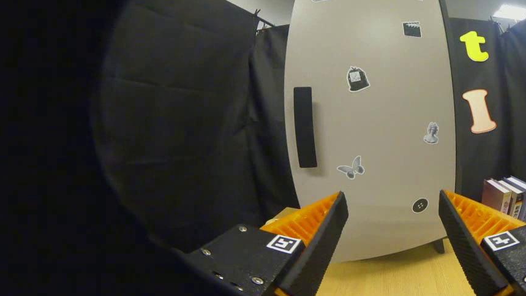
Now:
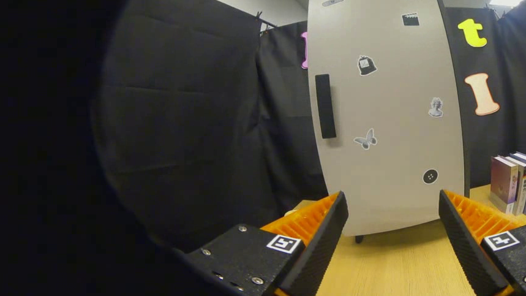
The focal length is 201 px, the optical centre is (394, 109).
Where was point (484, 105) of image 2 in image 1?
[481, 123]
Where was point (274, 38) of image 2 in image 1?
[269, 38]
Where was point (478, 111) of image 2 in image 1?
[474, 129]
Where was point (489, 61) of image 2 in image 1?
[489, 77]
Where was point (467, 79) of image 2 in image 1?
[465, 95]
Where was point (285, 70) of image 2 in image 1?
[277, 72]
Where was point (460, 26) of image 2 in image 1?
[462, 38]
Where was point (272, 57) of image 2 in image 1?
[266, 57]
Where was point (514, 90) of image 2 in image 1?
[513, 109]
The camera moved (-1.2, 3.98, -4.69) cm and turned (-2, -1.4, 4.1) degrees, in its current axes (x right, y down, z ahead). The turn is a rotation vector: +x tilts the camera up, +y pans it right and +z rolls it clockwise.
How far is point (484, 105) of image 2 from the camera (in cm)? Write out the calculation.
Match in image 1: (481, 123)
Lens distortion: too large to triangulate
Depth by eye: about 119.6 cm
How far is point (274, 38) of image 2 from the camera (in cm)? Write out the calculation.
Match in image 1: (269, 38)
Lens distortion: too large to triangulate
Depth by eye: about 119.2 cm
